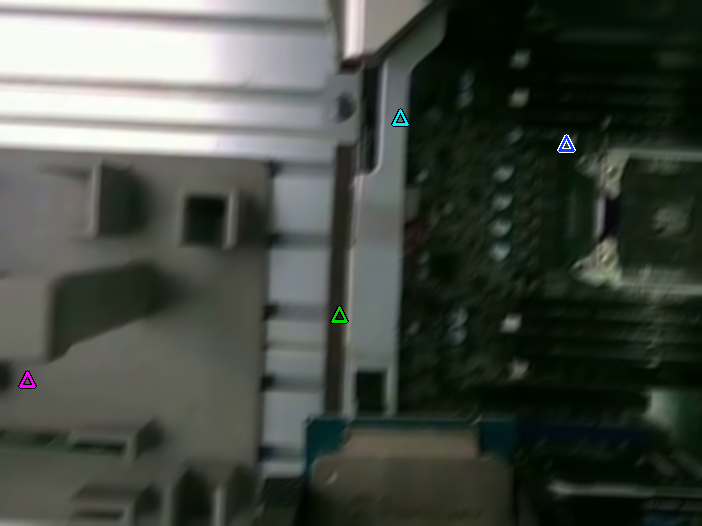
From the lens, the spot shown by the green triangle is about 38.4 cm away.
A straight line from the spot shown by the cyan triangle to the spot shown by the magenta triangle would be 27.7 cm long.
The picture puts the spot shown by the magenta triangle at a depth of 40.1 cm.
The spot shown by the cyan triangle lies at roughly 24.1 cm from the camera.
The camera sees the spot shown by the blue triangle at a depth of 37.2 cm.
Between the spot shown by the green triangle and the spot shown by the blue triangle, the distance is 15.0 cm.
